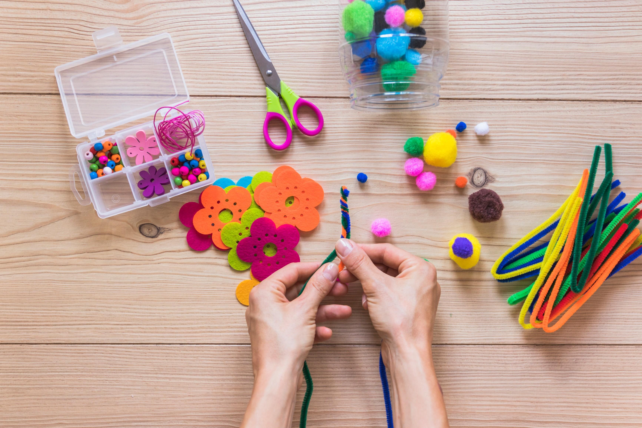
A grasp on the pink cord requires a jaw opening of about 4.5cm.
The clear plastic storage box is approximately 12.7cm in width.
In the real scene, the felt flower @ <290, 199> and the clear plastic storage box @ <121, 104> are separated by 18.1cm, point to point.
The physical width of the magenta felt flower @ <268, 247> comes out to 5.7cm.
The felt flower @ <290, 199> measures 6.1cm across.
